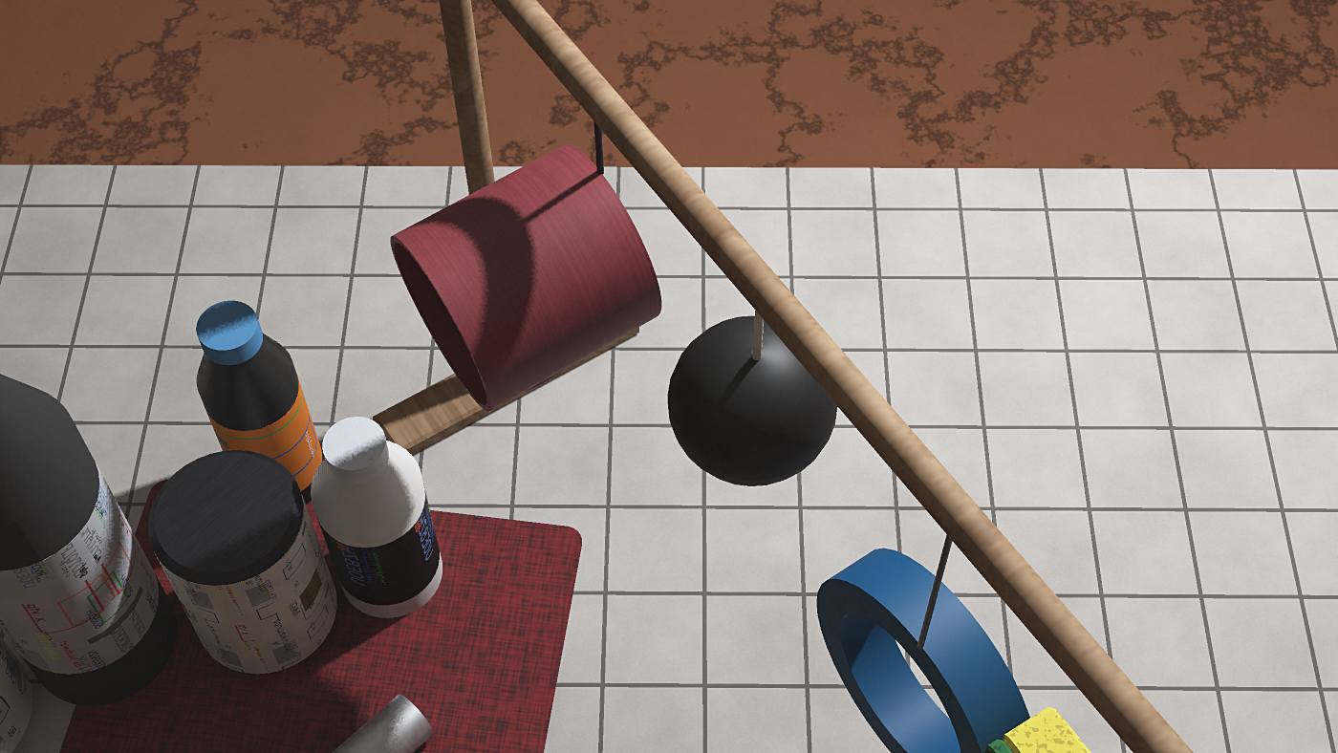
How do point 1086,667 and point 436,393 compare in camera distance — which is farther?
point 436,393

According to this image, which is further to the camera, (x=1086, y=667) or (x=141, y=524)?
(x=141, y=524)

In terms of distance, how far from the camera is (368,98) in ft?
6.994

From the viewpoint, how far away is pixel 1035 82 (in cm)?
214.2

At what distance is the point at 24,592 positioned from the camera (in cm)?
79.7

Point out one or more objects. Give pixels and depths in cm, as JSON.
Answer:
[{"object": "mug", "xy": [528, 275], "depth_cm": 69.4}, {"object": "bottle", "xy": [254, 392], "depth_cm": 87.7}]

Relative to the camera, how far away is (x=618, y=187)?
1.095 metres

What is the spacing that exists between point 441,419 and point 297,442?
0.302ft

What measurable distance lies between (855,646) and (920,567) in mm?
71

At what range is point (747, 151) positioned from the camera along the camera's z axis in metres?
2.082

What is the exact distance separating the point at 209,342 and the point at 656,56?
138.4 centimetres

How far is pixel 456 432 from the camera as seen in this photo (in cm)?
99.6

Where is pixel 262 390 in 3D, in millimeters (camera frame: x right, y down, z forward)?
(-204, 7, 878)

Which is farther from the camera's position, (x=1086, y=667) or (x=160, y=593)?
(x=160, y=593)

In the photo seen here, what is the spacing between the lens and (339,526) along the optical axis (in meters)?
0.853

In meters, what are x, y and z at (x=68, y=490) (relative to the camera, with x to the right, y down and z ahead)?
(-0.263, 0.050, 0.767)

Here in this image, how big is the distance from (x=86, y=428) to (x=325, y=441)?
0.234 metres

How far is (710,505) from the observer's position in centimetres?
96.9
